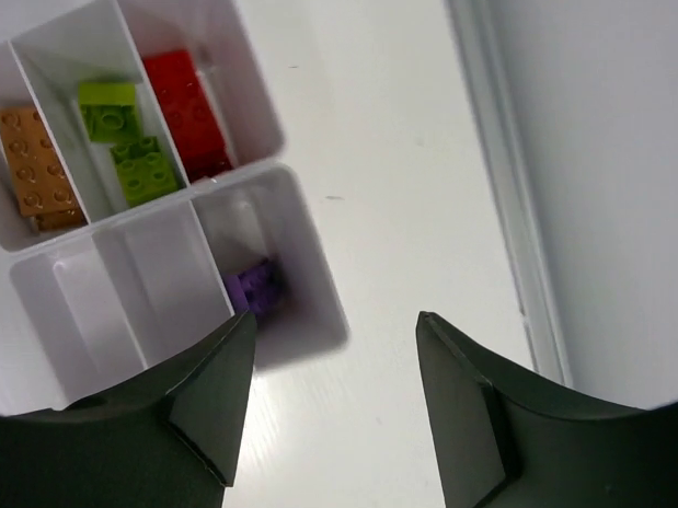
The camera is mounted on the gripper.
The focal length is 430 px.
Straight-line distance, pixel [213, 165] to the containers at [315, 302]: 12 centimetres.
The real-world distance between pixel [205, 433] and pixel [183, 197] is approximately 14 centimetres.
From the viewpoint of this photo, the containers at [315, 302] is 25 centimetres away.
